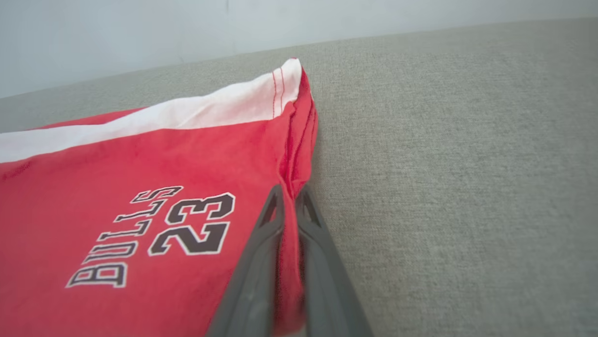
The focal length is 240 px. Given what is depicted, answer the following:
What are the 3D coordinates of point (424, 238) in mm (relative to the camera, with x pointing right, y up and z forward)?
(58, -32, 106)

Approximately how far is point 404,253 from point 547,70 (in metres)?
0.167

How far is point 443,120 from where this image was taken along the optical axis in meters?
0.144

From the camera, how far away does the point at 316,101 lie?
18.1 cm

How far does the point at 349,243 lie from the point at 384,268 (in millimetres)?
19

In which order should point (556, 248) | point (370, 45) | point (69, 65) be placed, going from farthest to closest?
point (69, 65) → point (370, 45) → point (556, 248)

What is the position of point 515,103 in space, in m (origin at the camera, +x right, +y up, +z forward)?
(0.133, 0.040, 0.142)

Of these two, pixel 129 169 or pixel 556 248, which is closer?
pixel 556 248

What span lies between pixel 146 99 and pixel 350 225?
258 millimetres

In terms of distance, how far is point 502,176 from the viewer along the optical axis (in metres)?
0.116

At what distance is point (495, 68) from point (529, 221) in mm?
119

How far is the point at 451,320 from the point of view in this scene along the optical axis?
0.087 m

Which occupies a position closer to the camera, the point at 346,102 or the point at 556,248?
the point at 556,248

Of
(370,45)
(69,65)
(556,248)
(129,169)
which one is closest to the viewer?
(556,248)

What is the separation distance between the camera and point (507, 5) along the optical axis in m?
0.311

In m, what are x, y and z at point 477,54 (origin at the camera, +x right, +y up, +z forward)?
(0.135, 0.086, 0.179)

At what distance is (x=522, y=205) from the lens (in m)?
0.106

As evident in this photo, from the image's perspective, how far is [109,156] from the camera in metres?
0.182

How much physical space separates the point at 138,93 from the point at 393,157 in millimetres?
285

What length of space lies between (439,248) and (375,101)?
106 mm

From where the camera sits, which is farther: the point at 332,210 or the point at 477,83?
the point at 477,83

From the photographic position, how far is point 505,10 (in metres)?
0.316

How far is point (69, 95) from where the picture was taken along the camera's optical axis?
0.313 meters
